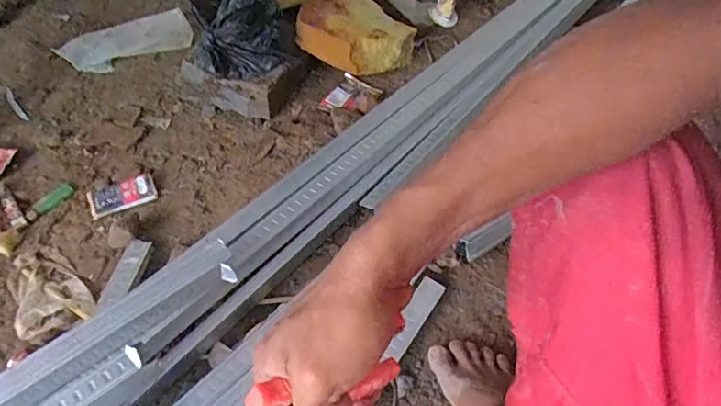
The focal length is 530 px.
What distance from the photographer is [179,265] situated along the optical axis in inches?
25.85

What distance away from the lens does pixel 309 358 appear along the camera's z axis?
10.17 inches

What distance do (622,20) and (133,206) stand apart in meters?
0.808

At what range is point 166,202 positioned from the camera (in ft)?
2.918

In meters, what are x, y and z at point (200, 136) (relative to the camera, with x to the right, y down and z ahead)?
(-0.299, -0.124, 0.985)

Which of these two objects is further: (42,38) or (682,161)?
(42,38)

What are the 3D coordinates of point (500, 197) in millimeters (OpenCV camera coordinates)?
(76, -3, 285)

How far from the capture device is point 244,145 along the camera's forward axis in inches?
38.27

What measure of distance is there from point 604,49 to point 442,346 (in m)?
0.503

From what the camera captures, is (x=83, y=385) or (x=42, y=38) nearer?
(x=83, y=385)

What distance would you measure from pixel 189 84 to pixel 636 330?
923 mm

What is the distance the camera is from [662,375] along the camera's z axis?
0.296 meters

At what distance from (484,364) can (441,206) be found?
453 mm

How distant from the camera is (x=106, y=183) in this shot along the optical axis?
3.041 feet

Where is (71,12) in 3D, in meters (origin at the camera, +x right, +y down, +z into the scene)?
(-0.661, -0.435, 1.206)

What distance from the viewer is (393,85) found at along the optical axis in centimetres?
107.3

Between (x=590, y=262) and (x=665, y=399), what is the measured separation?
0.278 ft

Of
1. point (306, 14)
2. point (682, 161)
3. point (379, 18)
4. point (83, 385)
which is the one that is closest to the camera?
point (682, 161)

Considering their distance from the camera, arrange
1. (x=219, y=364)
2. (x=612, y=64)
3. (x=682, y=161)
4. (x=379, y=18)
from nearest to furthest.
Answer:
(x=612, y=64)
(x=682, y=161)
(x=219, y=364)
(x=379, y=18)

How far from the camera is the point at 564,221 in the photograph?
342mm

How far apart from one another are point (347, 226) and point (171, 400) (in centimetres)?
34.1

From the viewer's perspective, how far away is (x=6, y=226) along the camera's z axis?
857mm

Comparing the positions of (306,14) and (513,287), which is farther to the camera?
(306,14)
